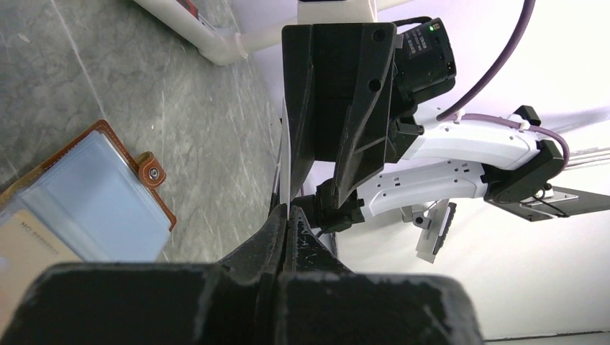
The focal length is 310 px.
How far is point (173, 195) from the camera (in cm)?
28.9
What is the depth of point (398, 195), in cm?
49.9
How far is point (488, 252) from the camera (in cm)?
132.4
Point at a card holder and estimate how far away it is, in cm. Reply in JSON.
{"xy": [88, 192], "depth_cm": 19.0}
